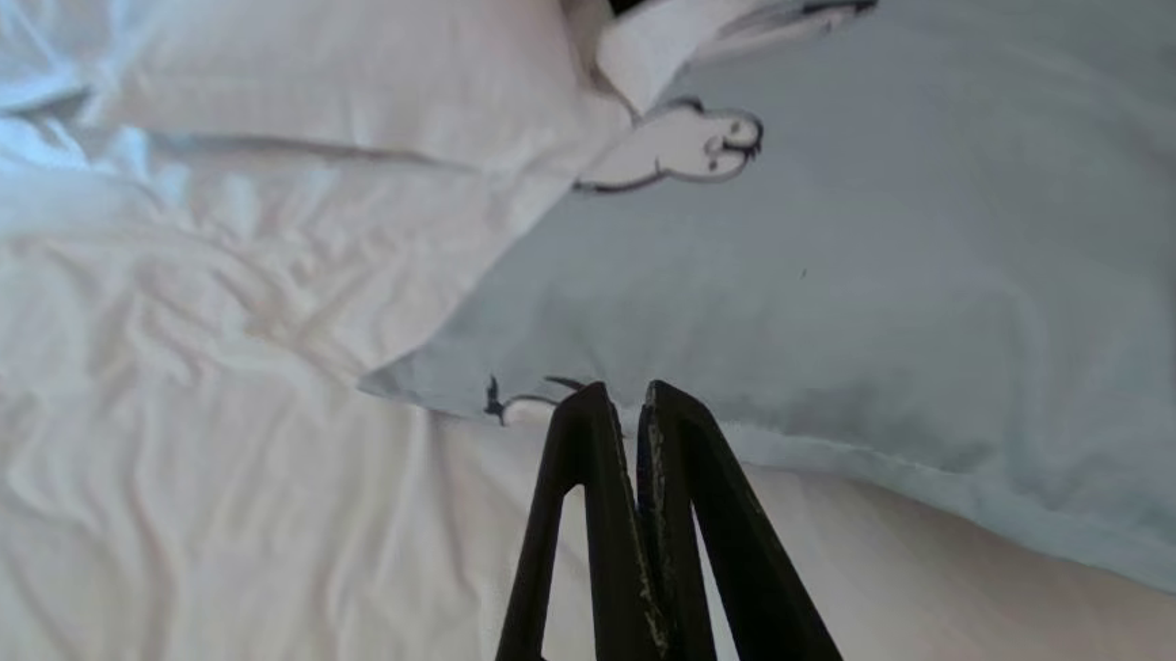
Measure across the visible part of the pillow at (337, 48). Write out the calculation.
Real size: about 38.5 cm
Edges: (140, 34), (581, 66)
Size in the image = sqrt((581 - 140)^2 + (66 - 34)^2) = 442 px
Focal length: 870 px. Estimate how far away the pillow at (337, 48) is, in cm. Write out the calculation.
Depth = focal length * real size / size in the image = 870 * 38.5 / 442 = 75.8 cm
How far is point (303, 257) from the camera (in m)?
0.69
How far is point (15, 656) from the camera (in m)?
0.47
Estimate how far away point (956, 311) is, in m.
0.29
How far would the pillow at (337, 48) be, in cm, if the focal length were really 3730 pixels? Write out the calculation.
Depth = focal length * real size / size in the image = 3730 * 38.5 / 442 = 324.9 cm
